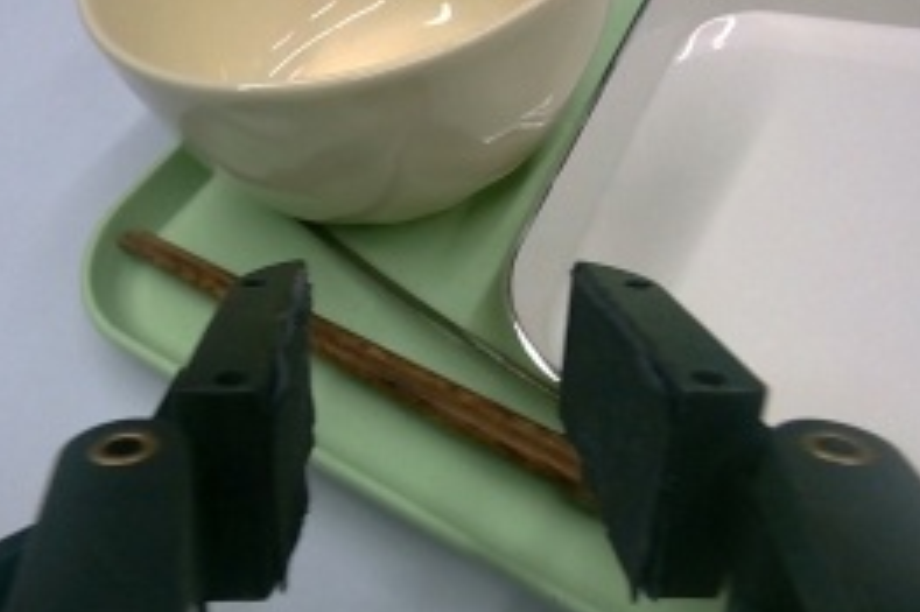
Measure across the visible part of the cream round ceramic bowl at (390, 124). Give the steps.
True size ≈ 9.1 cm
Edge pixels: (131, 82), (575, 82)
Apparent size = 575 - 131 = 444 px
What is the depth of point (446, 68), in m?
0.13
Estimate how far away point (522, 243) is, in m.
0.18
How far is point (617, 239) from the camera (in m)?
0.18
